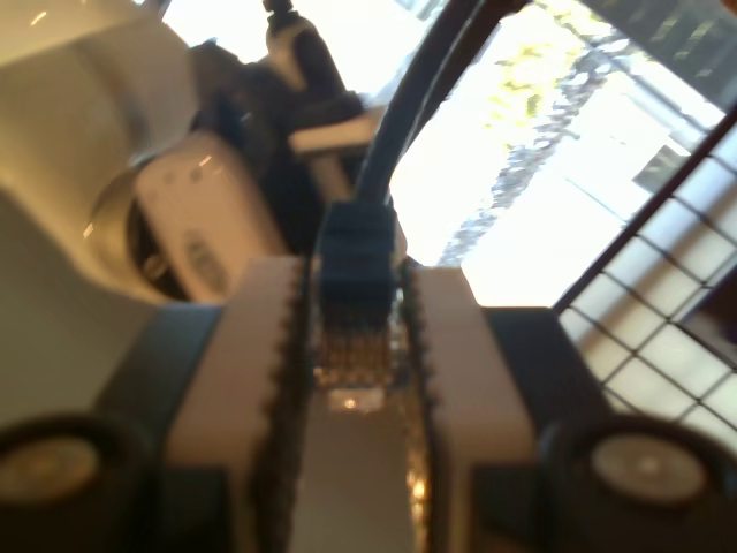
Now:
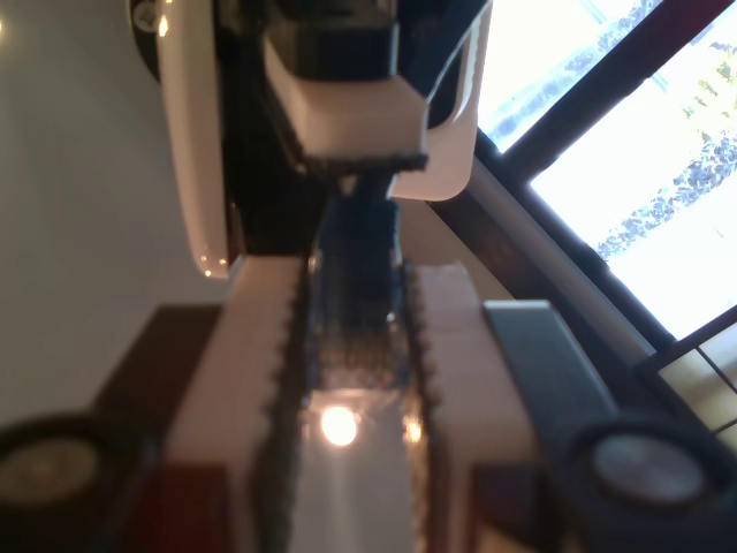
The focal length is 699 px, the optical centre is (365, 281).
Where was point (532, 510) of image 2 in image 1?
on the gripper
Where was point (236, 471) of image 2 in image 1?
on the gripper
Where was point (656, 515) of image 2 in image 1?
on the gripper
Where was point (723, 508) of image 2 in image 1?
on the gripper
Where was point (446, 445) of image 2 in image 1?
on the gripper
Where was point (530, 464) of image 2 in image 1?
on the gripper
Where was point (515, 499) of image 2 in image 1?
on the gripper
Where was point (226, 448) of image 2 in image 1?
on the gripper
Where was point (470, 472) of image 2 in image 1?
on the gripper
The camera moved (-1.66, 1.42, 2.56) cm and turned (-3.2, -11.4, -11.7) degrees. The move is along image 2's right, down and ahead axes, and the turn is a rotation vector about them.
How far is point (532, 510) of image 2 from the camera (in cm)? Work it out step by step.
Same point in image 1: it moves with the camera, so can't triangulate
Depth by eye ~ 7.4 cm
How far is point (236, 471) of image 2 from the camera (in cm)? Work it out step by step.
Same point in image 1: it moves with the camera, so can't triangulate
Depth by eye ~ 7.4 cm
